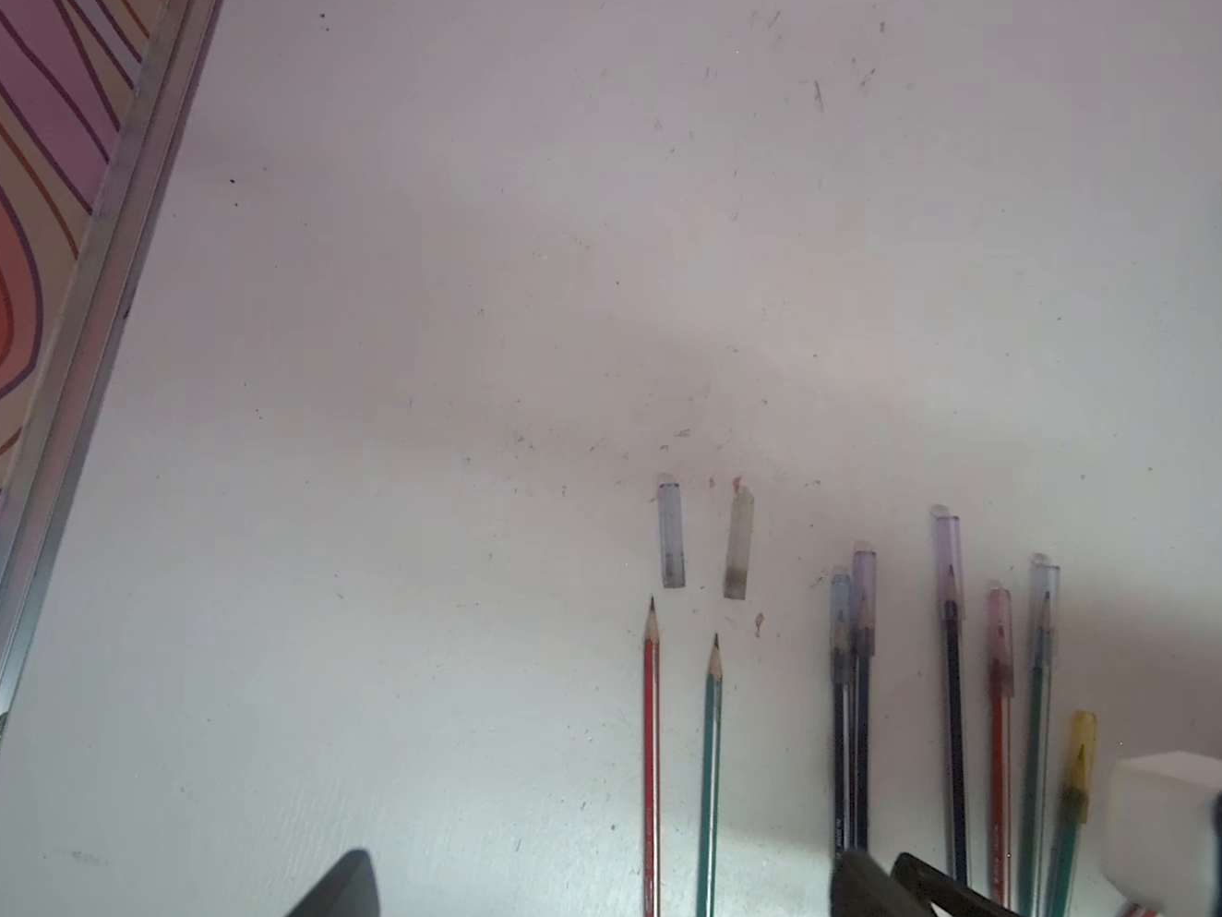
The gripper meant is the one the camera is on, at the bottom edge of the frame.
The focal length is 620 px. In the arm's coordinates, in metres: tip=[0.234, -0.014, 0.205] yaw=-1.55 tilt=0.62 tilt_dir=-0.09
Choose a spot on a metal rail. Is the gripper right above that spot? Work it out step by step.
Metal rail: at (29, 531)
Spot straight below the gripper: (570, 719)
Offset right in the picture ≈ -0.270 m
Offset up in the picture ≈ 0.086 m
Picture right, in the arm's axes = (cos(yaw), sin(yaw)) = (cos(-1.55), sin(-1.55)) = (0.021, -1.000)
Picture up, in the arm's axes = (-sin(yaw), cos(yaw)) = (1.000, 0.021)
Move = offset right × picture right + offset up × picture up = -0.270 × (0.021, -1.000) + 0.086 × (1.000, 0.021) = (0.080, 0.272) m
Target = tip + move = (0.234, -0.014) + (0.080, 0.272) = (0.314, 0.258) m
Length of the move = √(0.080² + 0.272²) = 0.284 m
Lined up (within 0.02 m)? 0.284 ≥ 0.02, so no
